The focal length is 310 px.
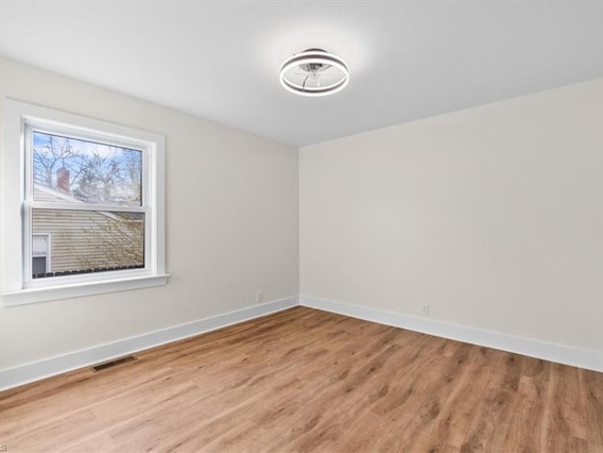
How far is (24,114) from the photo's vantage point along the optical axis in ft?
8.05

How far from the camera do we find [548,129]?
293cm

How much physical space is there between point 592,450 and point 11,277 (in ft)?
13.4

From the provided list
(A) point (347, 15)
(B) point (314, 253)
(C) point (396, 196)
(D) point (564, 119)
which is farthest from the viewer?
(B) point (314, 253)

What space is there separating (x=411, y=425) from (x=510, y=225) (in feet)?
7.35

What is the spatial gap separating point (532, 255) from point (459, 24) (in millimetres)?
2275

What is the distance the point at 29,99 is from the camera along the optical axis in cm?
249

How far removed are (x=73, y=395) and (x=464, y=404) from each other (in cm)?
289

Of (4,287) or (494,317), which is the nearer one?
(4,287)

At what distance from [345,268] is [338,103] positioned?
2.29 meters

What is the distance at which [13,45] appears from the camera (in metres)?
2.20

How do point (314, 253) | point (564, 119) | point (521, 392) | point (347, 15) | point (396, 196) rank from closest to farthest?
point (347, 15) < point (521, 392) < point (564, 119) < point (396, 196) < point (314, 253)

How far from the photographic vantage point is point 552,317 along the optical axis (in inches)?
115

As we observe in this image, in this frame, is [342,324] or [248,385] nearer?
[248,385]

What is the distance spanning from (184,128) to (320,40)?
6.62ft

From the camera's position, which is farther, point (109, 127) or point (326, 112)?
point (326, 112)

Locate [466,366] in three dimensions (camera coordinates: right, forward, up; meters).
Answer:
(1.51, 2.80, -1.27)

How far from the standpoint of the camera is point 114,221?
3.10 metres

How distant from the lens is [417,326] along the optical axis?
3744 mm

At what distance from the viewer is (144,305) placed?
3.18 m

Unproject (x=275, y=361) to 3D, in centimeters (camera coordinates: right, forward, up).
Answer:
(-25, 290, -127)

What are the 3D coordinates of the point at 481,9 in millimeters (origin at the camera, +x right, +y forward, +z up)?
(1074, 1830, 1297)

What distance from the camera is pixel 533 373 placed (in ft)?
8.69
